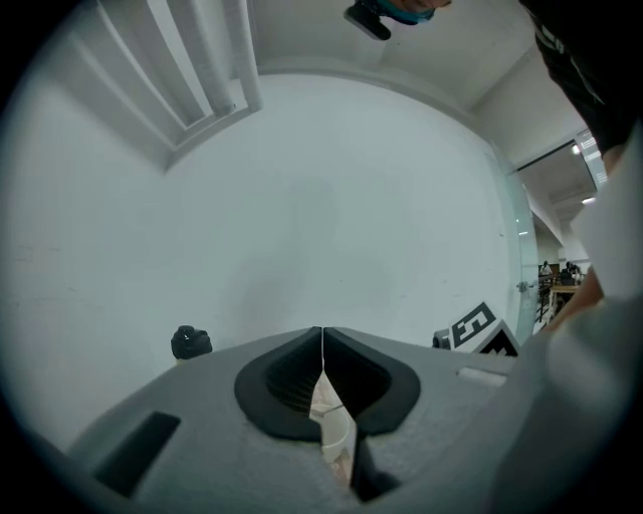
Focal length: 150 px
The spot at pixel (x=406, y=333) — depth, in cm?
Around 59.4 centimetres.
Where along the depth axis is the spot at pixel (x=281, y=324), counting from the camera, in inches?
It's 21.8 inches away.
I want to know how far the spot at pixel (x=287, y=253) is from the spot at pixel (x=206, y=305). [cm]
Best guess: 41.6 centimetres.
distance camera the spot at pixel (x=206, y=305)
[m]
I'd say 0.527 metres.
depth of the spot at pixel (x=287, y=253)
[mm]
It's 587 millimetres away.
